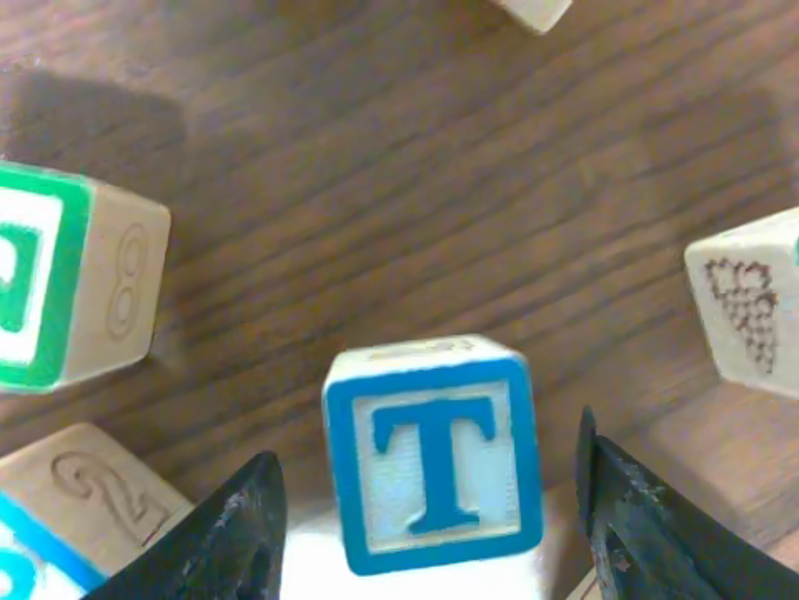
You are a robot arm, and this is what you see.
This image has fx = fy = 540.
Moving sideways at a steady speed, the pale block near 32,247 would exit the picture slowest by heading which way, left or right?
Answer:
right
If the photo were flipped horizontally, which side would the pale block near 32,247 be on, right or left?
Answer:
right
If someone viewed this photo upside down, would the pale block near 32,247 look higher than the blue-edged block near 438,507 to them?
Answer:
no
